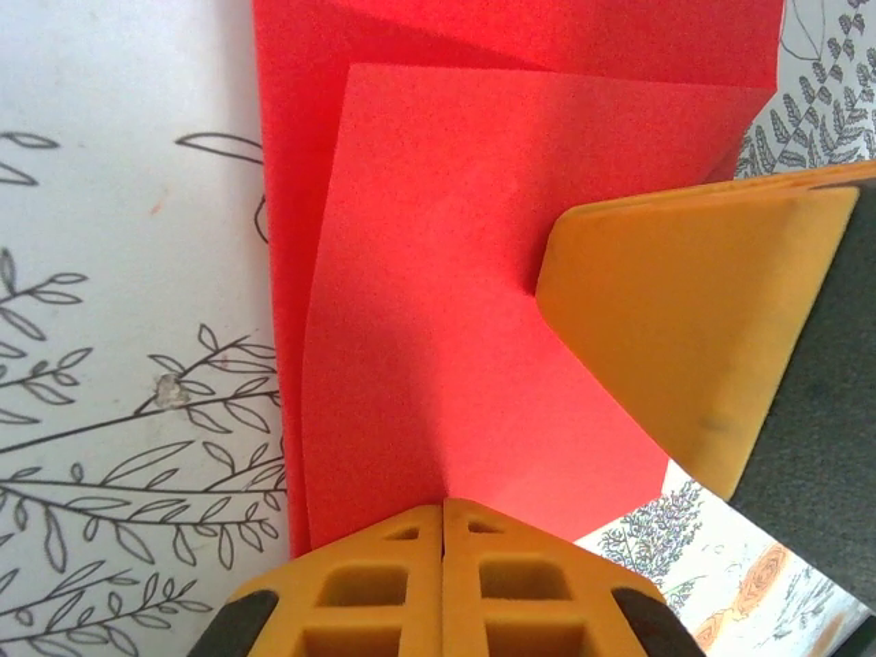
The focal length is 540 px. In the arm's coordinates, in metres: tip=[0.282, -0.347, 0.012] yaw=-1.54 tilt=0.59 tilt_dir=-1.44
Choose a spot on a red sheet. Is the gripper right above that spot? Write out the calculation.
Red sheet: at (494, 420)
Where the gripper would land: (437, 523)
Offset right in the image ≈ 0.012 m
Offset up in the image ≈ 0.018 m
Image right, in the arm's axes = (cos(yaw), sin(yaw)) = (cos(-1.54), sin(-1.54)) = (0.031, -1.000)
Image up, in the arm's axes = (-sin(yaw), cos(yaw)) = (1.000, 0.031)
Move = offset right · image right + offset up · image up = 0.012 · (0.031, -1.000) + 0.018 · (1.000, 0.031) = (0.018, -0.011) m
New position = tip + move = (0.282, -0.347) + (0.018, -0.011) = (0.300, -0.358) m
Distance to move = √(0.018² + (-0.011)²) = 0.021 m
Lined up (within 0.02 m)? 0.021 ≥ 0.02, so no
